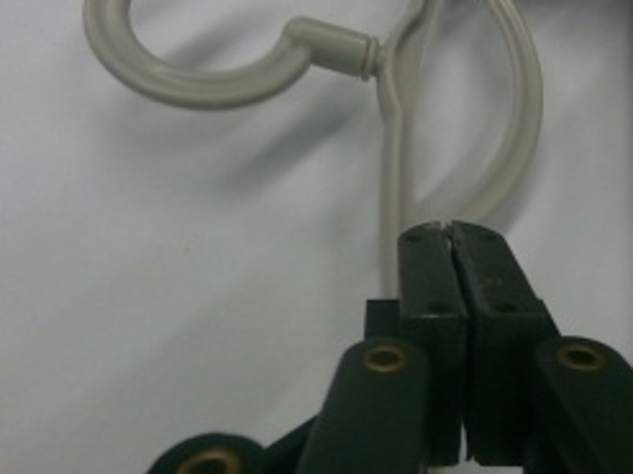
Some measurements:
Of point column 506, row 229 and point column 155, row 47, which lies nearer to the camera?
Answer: point column 506, row 229
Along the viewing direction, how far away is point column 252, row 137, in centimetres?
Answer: 18.5
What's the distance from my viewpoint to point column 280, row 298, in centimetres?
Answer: 16.2
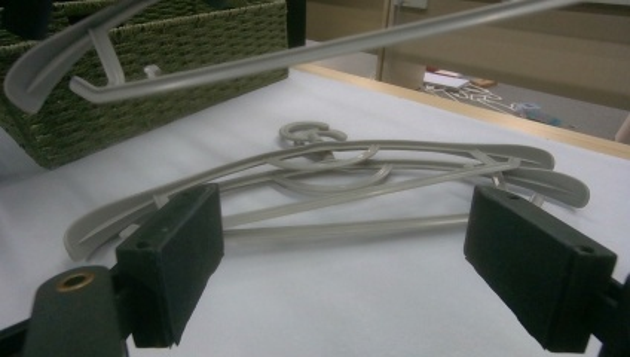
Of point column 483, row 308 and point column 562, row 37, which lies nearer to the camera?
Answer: point column 483, row 308
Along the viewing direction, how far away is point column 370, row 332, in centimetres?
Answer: 19.9
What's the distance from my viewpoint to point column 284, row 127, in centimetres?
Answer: 39.9
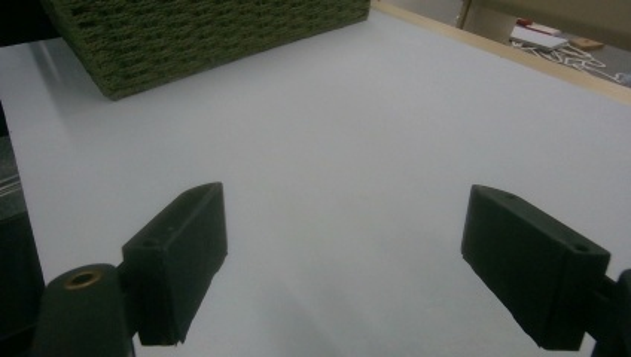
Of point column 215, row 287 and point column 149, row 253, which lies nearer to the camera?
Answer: point column 149, row 253
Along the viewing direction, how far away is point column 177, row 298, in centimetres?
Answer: 6.9
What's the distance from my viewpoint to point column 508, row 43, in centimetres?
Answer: 202.8
